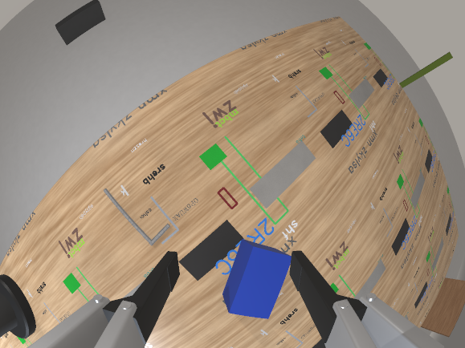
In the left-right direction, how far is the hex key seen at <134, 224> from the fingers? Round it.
Left: 9 centimetres
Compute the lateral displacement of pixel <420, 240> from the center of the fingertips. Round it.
Right: 34 centimetres
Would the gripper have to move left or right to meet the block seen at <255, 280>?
Right
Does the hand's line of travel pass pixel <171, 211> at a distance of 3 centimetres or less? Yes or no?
No
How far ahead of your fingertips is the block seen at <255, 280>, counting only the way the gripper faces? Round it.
About 1 centimetre
